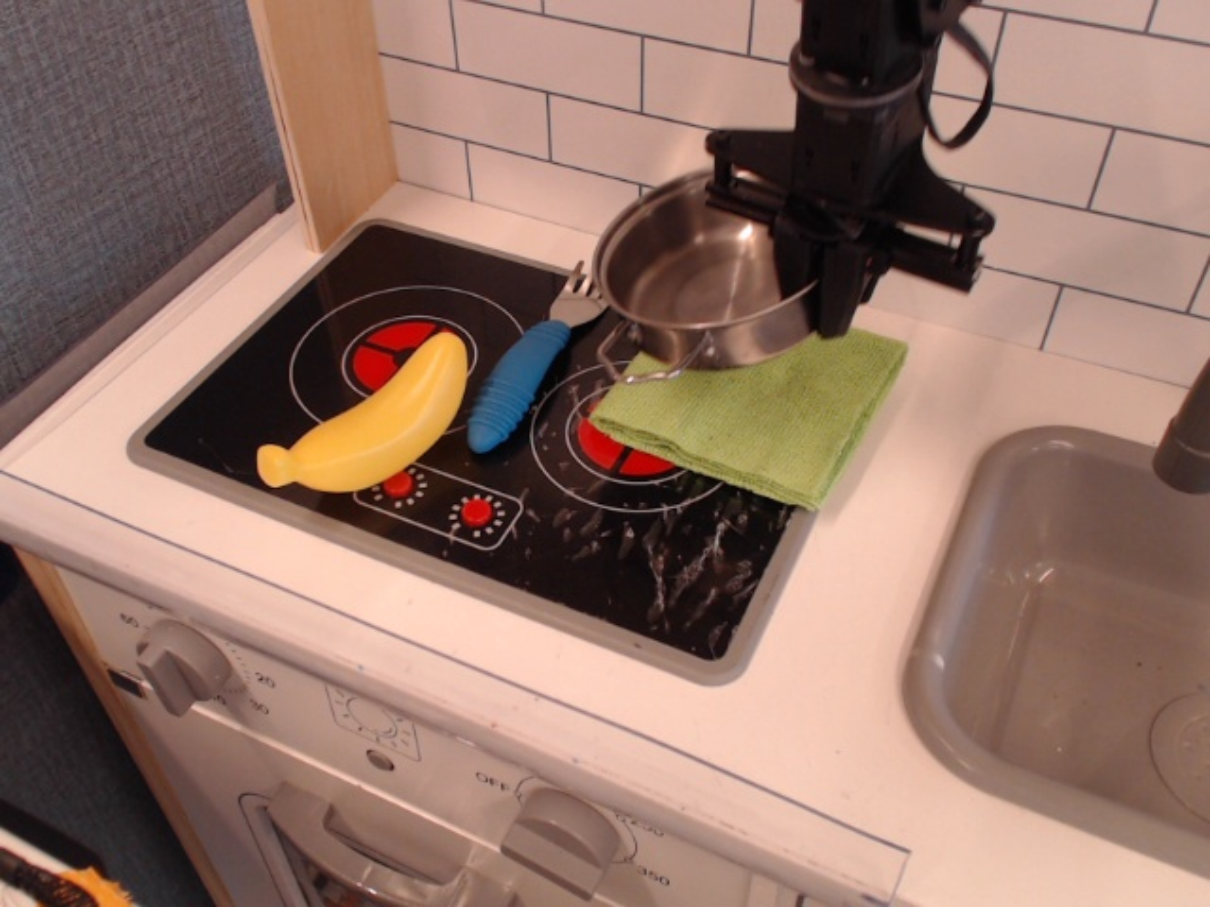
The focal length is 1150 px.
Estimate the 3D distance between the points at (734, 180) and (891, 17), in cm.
10.3
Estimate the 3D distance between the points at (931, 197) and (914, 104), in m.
0.030
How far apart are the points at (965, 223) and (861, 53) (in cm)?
6.9
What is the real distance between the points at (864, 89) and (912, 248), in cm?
6.7
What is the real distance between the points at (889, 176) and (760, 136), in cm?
4.8
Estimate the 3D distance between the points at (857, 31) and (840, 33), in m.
0.006
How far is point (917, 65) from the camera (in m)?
0.346
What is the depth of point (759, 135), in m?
0.402
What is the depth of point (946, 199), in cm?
37.6
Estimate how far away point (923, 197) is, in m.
0.377
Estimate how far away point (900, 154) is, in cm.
38.4
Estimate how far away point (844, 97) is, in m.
0.340
